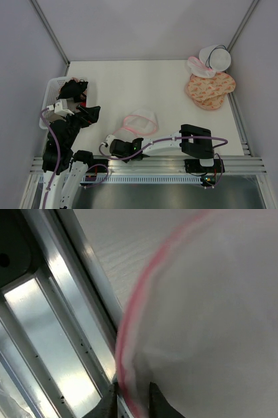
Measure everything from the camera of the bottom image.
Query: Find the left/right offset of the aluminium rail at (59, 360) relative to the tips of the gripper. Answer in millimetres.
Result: 41 to the left
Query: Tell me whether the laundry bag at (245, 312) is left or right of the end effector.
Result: right
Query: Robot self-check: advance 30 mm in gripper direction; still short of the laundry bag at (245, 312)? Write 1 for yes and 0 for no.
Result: 0
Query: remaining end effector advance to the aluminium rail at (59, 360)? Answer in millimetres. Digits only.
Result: 10
